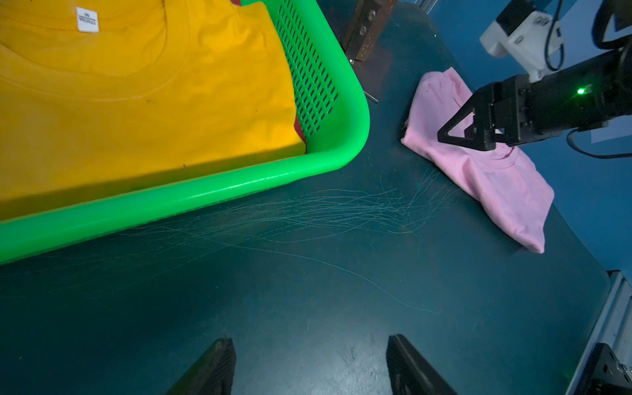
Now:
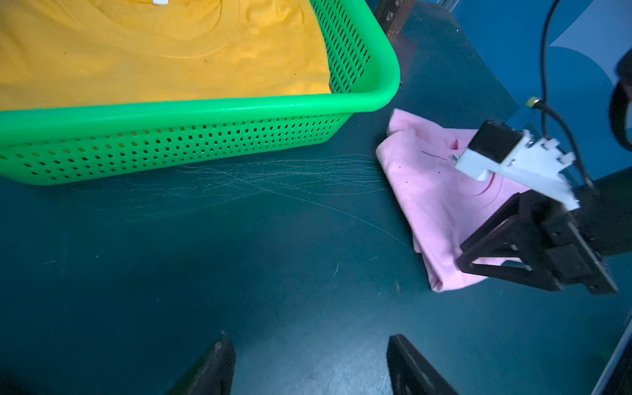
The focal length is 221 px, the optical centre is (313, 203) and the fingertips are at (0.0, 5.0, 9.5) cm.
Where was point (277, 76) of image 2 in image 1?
[236, 115]
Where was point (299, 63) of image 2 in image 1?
[261, 97]
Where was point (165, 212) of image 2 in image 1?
[106, 289]
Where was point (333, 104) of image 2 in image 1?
[295, 172]
